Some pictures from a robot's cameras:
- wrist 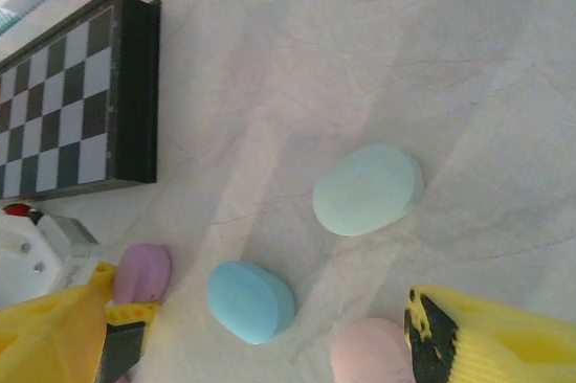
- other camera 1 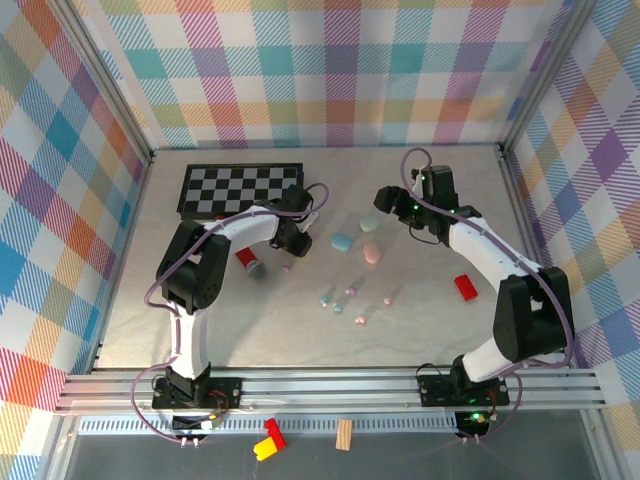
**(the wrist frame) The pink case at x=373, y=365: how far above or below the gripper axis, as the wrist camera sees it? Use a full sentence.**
The gripper's vertical error to the pink case at x=373, y=365, expressed in its own frame, is 10.9 cm down.

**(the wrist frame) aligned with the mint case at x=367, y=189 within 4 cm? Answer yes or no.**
No.

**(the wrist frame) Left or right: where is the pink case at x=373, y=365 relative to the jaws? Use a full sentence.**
To reach the pink case at x=373, y=365, the hand has to go right.

